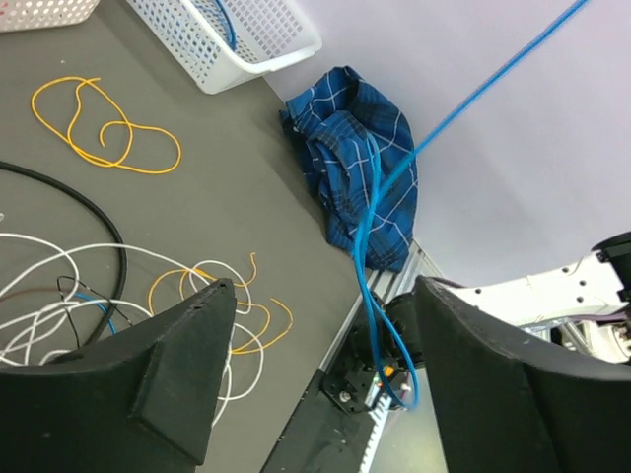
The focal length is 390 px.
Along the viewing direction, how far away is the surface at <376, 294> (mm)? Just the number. 626
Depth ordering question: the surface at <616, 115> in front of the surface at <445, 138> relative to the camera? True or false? True.
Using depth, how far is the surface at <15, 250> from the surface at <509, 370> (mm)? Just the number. 395
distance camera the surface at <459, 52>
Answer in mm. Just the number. 591
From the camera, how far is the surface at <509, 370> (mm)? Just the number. 73
